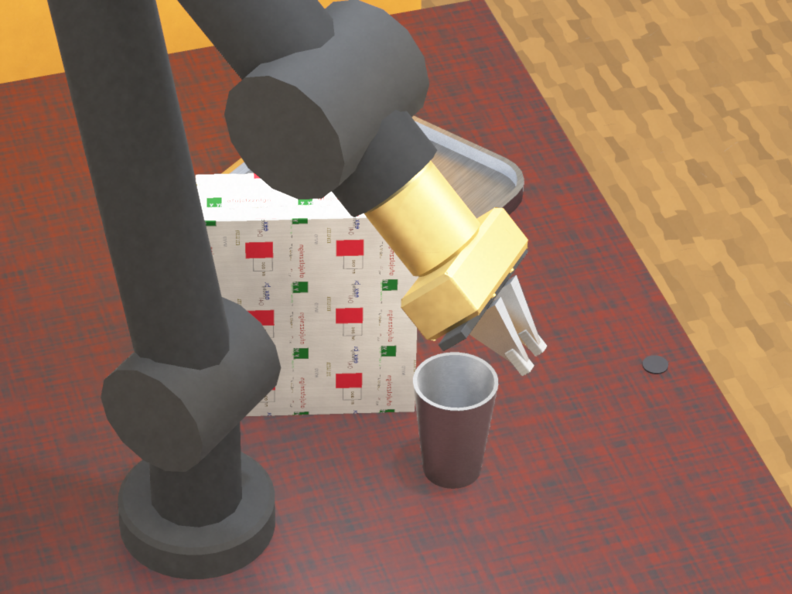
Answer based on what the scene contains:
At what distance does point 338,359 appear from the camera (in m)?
2.208

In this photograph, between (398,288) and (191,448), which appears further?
(398,288)

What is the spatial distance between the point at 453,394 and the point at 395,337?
6.5cm

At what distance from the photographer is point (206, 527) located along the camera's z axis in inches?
82.71

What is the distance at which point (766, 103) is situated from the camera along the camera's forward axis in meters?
3.818

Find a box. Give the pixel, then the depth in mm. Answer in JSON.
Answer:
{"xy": [314, 296], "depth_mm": 2162}

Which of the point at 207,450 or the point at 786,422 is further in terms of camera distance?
the point at 786,422

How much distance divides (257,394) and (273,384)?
2.4cm

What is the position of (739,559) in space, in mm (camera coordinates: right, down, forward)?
(265, 203, 2133)

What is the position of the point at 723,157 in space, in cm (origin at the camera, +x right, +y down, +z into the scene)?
(44.3, -18.9, 372.5)

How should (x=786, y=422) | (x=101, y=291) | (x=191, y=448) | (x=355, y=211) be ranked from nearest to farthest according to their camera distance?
(x=355, y=211)
(x=191, y=448)
(x=101, y=291)
(x=786, y=422)

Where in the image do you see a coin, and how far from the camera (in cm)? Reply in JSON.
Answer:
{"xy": [655, 364], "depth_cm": 229.7}

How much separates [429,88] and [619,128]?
121.8 cm

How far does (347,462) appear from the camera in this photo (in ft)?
7.238

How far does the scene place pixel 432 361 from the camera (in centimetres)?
216.0

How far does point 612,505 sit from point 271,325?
30.4 centimetres

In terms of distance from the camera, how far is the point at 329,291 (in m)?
2.160

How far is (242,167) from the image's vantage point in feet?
8.101

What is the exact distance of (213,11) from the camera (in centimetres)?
174.9
